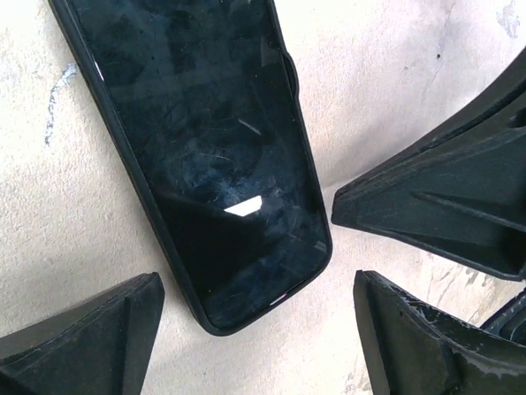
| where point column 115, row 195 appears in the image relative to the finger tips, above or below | above |
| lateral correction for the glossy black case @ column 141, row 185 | left |
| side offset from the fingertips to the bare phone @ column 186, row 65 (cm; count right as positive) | -2.5 |
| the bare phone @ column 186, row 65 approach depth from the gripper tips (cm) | 4.7 |
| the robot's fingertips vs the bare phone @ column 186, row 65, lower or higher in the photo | lower |
